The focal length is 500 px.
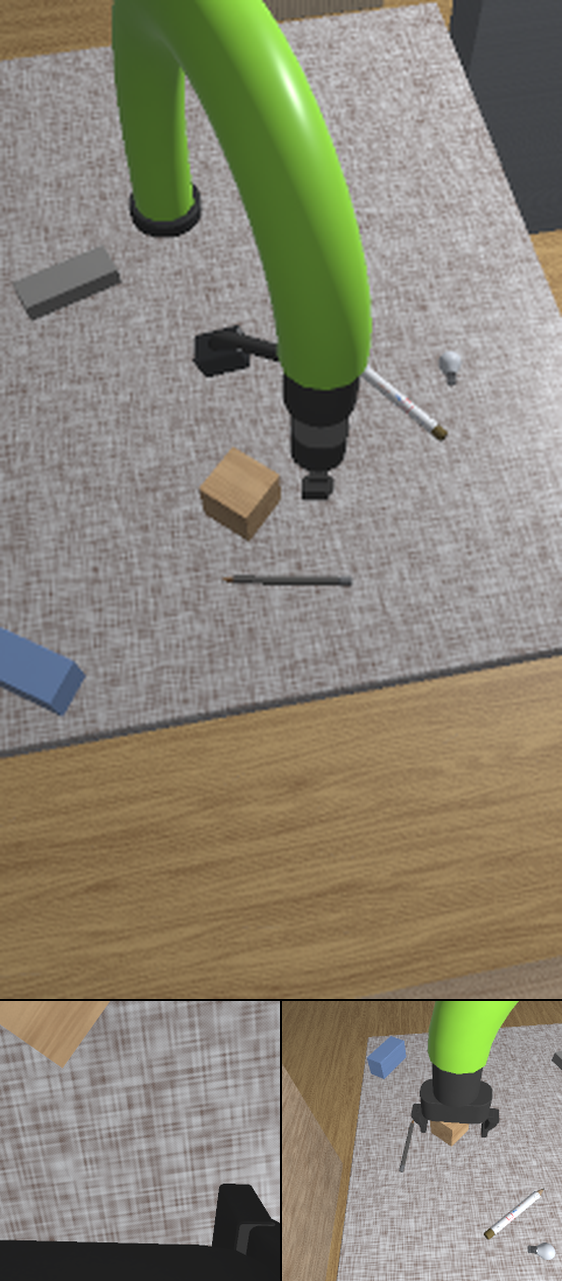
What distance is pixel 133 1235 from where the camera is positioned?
27.2 centimetres

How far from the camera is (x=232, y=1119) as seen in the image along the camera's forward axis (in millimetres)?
253

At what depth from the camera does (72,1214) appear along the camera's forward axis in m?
0.265

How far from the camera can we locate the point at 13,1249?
8.7cm

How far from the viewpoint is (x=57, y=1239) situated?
0.269 metres

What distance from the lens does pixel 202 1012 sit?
23.4cm

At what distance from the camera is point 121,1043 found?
235mm

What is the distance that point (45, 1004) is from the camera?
171 mm

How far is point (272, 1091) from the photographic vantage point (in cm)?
25.0
